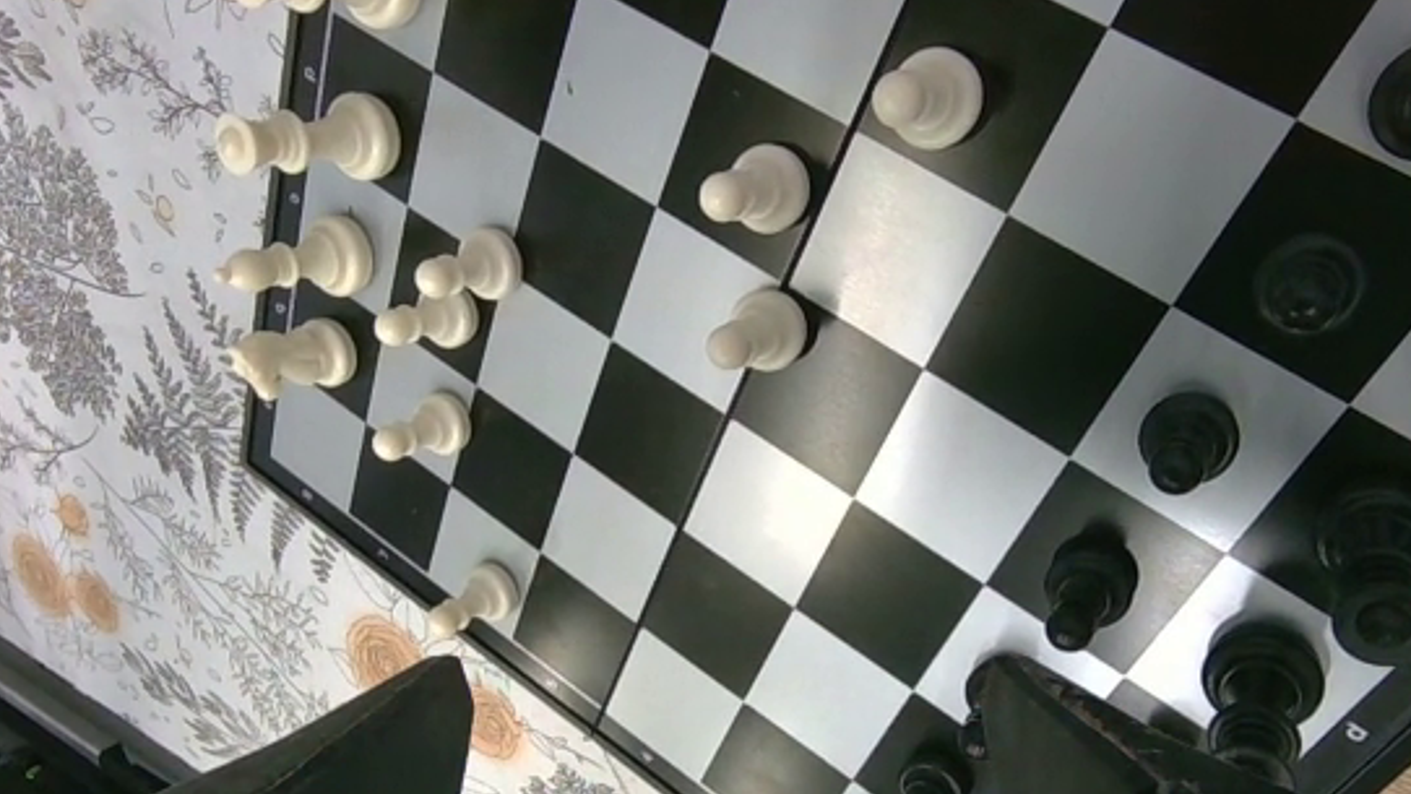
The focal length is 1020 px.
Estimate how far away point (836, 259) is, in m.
0.19
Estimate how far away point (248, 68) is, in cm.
27.3
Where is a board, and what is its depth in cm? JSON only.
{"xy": [769, 566], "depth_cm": 22.8}
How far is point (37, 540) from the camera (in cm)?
43.1
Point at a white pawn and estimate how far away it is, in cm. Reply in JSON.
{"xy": [758, 193], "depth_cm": 18.2}
